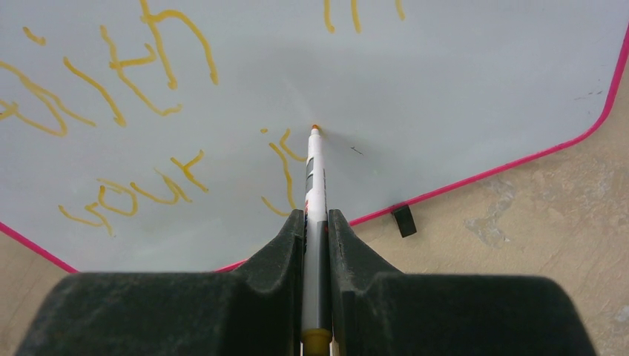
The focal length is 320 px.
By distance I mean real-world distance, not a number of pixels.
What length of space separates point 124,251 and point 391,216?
21.5 centimetres

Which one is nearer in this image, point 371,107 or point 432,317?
point 432,317

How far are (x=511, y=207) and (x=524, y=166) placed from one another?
38 mm

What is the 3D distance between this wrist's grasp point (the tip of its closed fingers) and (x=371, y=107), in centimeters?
8.8

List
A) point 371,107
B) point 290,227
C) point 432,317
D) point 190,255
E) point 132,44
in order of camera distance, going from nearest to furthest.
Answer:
point 432,317
point 290,227
point 132,44
point 371,107
point 190,255

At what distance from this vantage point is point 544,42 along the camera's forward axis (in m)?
0.194

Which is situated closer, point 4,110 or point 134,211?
point 4,110

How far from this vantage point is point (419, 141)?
0.223 m

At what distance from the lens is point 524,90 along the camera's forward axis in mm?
213

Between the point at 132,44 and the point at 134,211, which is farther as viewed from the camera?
the point at 134,211

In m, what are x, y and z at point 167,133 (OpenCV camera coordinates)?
(-0.090, -0.030, 0.188)

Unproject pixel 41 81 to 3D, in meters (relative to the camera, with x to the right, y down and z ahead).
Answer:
(-0.141, -0.052, 0.160)

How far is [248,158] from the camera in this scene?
20.8 cm

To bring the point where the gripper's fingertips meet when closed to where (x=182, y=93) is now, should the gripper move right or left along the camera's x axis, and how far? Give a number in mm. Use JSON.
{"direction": "left", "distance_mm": 74}

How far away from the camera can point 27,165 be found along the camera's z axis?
0.187m

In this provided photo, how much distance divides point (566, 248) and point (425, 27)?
210mm

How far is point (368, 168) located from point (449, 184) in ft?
0.241

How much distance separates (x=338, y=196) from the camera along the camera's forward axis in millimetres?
242

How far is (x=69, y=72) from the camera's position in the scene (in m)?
0.159

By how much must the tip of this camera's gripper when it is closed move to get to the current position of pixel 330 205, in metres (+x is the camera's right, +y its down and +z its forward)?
(0.009, 0.002, 0.096)

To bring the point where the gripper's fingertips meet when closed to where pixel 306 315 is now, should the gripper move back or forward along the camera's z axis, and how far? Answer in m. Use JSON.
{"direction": "back", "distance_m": 0.060}

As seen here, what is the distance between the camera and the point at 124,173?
0.657 ft

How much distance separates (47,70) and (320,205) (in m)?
0.152

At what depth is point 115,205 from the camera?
21.4 centimetres

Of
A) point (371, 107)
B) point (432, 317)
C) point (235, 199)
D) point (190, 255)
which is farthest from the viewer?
point (190, 255)

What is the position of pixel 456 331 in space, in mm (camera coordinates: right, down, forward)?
(13, 14, 31)

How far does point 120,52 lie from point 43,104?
0.173 feet
